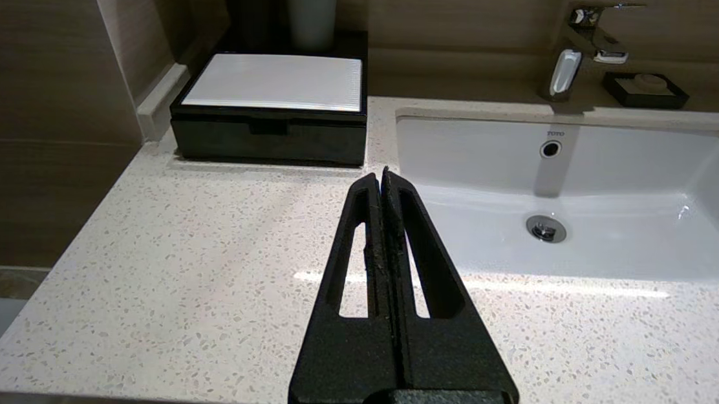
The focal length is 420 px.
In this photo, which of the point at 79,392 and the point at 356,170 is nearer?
the point at 79,392

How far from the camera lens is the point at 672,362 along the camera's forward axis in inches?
12.51

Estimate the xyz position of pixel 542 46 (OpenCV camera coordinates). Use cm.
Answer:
(28.3, -24.0, 65.7)

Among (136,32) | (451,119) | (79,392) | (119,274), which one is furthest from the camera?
(451,119)

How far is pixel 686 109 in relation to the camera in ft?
2.103

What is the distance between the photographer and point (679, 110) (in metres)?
0.636

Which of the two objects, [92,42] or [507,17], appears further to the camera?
[507,17]

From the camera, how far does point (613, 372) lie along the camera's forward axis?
12.18 inches

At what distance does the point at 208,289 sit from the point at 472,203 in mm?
448

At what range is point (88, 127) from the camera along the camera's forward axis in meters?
0.491

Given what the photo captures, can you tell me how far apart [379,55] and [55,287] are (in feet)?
1.735

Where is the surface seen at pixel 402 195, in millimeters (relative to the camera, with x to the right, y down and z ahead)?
(12, -2, 116)

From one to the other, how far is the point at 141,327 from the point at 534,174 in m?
0.580

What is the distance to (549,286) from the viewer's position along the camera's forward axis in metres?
0.368

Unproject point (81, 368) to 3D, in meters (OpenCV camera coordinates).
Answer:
(-0.201, 0.121, 0.291)

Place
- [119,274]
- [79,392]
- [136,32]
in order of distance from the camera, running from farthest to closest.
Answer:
[136,32] → [119,274] → [79,392]

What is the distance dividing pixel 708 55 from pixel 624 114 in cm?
18.8

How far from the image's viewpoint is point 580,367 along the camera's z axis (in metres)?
0.312

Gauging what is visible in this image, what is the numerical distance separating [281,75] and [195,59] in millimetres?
181

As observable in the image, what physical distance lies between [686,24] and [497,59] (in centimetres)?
27.1

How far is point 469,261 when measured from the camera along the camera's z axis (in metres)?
0.577

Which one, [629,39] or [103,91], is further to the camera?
[629,39]

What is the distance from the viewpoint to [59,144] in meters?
0.509
